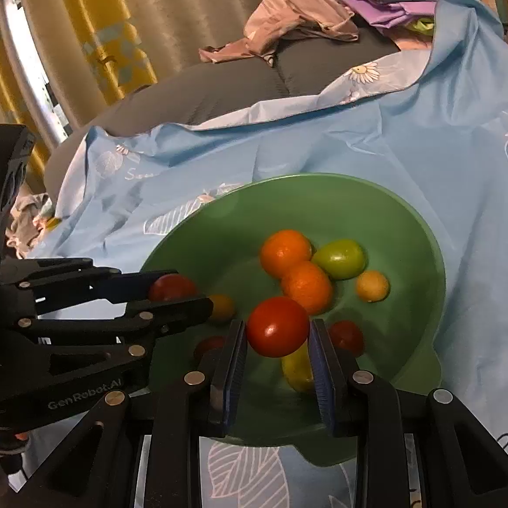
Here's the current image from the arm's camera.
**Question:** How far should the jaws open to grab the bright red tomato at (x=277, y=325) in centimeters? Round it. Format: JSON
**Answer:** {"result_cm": 3}

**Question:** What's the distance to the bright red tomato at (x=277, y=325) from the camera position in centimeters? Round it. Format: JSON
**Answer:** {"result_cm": 11}

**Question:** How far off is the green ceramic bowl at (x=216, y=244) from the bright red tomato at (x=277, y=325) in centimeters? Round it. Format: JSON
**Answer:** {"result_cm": 15}

